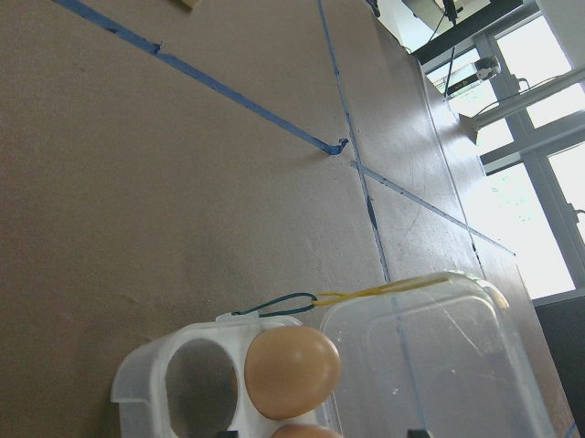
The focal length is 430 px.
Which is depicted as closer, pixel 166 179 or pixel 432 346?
pixel 432 346

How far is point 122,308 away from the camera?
0.645 feet

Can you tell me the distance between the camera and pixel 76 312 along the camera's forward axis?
17.9 centimetres

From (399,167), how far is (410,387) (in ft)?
1.36

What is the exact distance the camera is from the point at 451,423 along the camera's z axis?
0.700ft

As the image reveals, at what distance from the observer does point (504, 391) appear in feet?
0.62

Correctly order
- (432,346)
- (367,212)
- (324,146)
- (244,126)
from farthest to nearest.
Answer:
(367,212) → (324,146) → (244,126) → (432,346)

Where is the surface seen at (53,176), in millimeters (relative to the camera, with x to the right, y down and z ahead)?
(-109, -20, 193)

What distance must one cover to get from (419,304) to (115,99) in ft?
0.66

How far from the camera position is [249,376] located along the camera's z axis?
7.64 inches

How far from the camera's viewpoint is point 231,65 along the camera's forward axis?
34.6cm

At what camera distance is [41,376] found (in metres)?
0.16

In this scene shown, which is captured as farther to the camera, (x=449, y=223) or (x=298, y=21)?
(x=449, y=223)

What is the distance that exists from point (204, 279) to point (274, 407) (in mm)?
83

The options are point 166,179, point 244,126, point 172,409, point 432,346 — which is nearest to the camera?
point 172,409

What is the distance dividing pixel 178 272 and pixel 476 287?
0.15m

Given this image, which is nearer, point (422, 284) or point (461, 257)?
point (422, 284)

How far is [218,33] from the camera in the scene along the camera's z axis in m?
0.35

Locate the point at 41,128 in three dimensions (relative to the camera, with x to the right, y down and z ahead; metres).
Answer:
(-0.116, -0.043, 0.196)

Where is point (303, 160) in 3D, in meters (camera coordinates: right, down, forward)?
(0.009, -0.056, 0.384)

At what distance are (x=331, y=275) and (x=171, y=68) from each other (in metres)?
0.20

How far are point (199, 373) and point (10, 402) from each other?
0.09 m

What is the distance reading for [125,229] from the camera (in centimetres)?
21.3
